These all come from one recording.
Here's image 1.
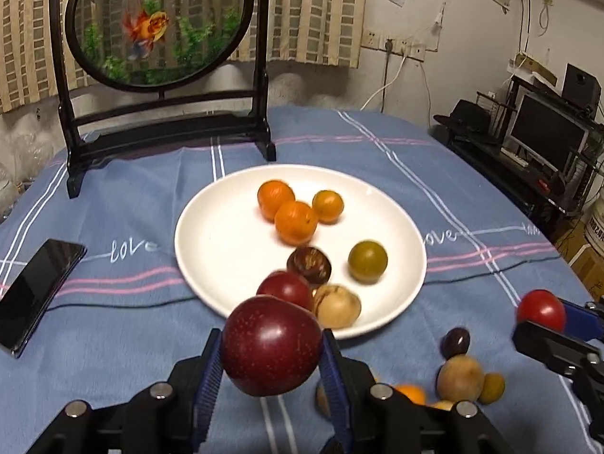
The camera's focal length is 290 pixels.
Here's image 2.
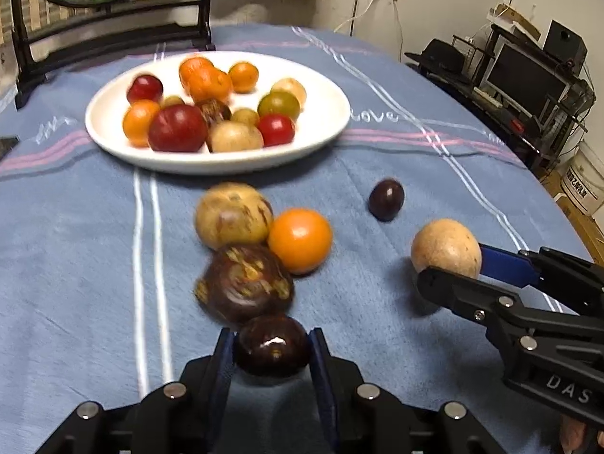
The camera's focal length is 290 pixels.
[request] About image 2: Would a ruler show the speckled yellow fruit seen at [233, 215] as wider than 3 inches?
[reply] Nope
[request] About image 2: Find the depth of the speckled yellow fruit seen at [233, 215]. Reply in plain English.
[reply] Its depth is about 6.0 inches.
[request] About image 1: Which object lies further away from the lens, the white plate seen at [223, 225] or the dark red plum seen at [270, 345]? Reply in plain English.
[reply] The white plate, I'd say.
